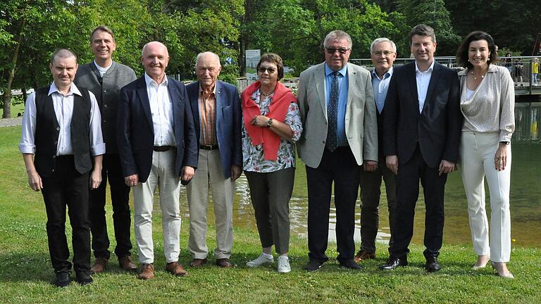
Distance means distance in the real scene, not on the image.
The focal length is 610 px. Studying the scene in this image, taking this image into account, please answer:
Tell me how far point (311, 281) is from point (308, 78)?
192cm

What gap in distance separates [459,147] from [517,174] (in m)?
11.6

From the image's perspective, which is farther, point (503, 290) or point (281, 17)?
point (281, 17)

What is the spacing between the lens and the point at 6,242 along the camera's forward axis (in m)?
7.00

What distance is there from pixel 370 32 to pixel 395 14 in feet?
12.6

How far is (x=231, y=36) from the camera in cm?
3997

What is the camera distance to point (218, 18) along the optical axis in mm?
39062

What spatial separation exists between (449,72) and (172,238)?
3051 mm

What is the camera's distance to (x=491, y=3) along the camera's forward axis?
48781 mm

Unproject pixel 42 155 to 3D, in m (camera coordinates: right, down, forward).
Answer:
(-1.96, 0.03, 5.21)

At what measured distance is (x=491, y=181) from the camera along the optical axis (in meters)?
5.55

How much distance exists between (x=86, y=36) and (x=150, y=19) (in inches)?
428

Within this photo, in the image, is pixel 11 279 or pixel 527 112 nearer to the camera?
pixel 11 279

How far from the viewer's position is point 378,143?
607 cm

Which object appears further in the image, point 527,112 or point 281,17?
point 281,17

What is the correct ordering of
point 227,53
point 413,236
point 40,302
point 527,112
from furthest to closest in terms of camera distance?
1. point 227,53
2. point 527,112
3. point 413,236
4. point 40,302

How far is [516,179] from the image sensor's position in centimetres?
1546

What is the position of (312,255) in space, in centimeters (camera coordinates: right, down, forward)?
(41, 102, 598)

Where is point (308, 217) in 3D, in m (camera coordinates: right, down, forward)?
(0.38, 0.65, 6.06)

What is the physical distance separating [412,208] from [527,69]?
34698 mm

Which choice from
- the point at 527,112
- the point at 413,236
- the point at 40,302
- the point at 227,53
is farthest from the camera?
the point at 227,53

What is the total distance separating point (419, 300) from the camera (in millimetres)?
4969

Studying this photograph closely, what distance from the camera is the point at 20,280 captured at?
18.4 ft
